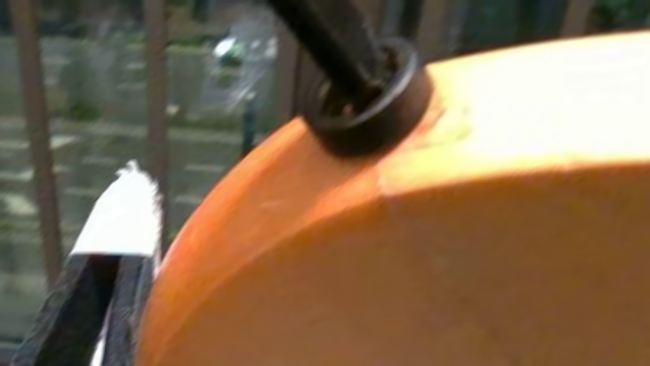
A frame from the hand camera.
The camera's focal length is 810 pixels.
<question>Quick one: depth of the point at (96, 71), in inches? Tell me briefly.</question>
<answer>32.9 inches, roughly.</answer>
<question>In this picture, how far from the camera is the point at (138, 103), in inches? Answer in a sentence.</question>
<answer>That's 33.8 inches.</answer>
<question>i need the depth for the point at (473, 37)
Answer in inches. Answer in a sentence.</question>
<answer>The camera is 31.1 inches from the point at (473, 37).</answer>
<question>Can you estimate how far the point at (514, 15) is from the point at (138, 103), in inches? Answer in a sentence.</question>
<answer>It's about 15.3 inches.</answer>
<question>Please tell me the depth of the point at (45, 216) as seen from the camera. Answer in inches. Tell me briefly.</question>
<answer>36.7 inches.</answer>
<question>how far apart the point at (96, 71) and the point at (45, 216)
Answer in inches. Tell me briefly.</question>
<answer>Roughly 8.1 inches in a straight line.</answer>
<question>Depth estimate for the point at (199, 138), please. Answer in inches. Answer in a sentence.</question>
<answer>I'd say 35.0 inches.</answer>
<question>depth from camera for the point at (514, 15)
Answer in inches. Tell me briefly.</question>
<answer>Somewhere near 30.8 inches.</answer>
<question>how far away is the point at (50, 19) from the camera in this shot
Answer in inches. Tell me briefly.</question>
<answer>Close to 31.5 inches.</answer>
